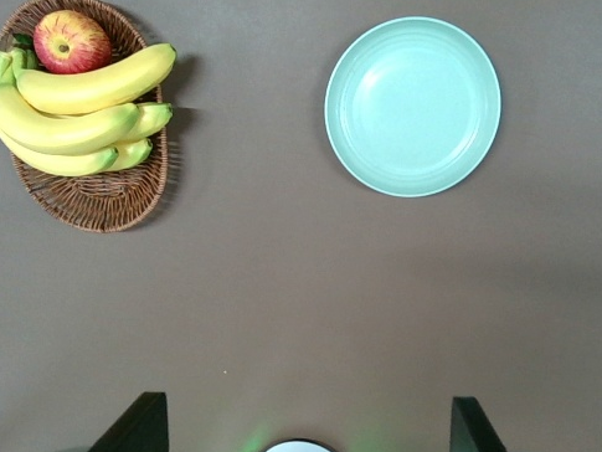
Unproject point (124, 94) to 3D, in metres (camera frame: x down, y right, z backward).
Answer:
(-0.142, -0.190, -0.544)

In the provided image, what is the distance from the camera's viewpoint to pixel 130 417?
0.133 meters

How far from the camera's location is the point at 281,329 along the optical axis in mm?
672

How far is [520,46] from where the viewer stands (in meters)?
0.528

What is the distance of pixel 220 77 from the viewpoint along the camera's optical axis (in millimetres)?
594

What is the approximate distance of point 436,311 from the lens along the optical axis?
0.626 m

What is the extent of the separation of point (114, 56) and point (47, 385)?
0.506m

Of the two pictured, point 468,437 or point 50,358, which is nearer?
point 468,437

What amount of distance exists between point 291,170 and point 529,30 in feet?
1.042

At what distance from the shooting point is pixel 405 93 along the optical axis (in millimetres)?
558

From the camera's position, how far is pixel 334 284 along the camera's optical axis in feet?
2.102

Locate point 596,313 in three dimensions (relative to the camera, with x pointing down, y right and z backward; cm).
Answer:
(11.4, 38.5, -59.1)

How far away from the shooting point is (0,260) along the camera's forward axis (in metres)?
0.715

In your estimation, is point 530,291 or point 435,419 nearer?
point 530,291

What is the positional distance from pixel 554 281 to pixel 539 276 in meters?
0.020

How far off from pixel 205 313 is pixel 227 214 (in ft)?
0.494

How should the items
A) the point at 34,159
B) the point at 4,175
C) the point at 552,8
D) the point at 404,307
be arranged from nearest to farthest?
the point at 552,8
the point at 34,159
the point at 404,307
the point at 4,175

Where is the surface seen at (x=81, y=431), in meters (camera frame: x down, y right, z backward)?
(0.327, -0.347, -0.778)

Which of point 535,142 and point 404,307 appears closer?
point 535,142

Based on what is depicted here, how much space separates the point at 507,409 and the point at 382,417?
0.579 ft

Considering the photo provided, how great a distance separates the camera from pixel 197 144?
621 mm

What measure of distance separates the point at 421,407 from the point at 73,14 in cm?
65.3

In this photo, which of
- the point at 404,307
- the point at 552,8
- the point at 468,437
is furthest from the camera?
the point at 404,307
